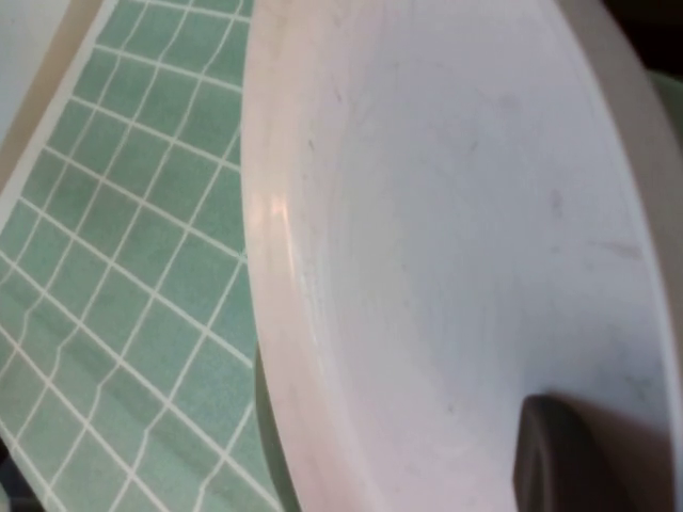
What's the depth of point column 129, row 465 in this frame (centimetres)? That's 32.1 centimetres.
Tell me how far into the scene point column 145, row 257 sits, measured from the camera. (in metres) Roughly 0.358 metres from the viewpoint.
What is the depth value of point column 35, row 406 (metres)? Close to 0.377 metres.
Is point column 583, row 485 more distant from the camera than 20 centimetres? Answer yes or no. no
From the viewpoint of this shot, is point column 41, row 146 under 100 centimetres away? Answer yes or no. yes
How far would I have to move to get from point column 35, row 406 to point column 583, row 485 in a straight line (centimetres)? Roughly 36.2 centimetres in a straight line.
